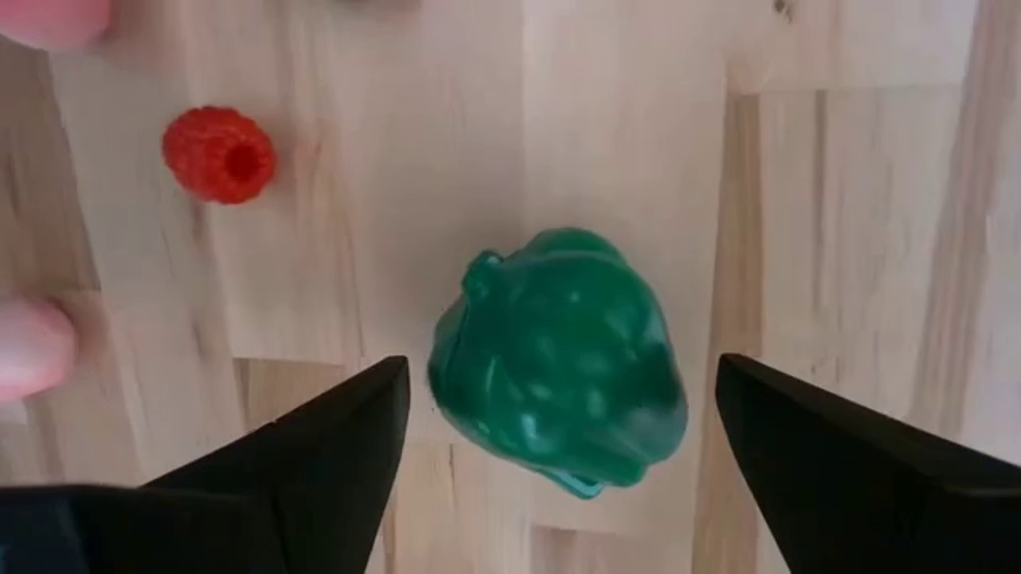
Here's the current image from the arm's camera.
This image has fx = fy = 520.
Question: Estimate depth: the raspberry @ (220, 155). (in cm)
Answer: ~11.8 cm

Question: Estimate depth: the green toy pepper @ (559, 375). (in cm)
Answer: ~8.7 cm

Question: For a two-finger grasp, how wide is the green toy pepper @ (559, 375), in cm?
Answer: ~4.5 cm

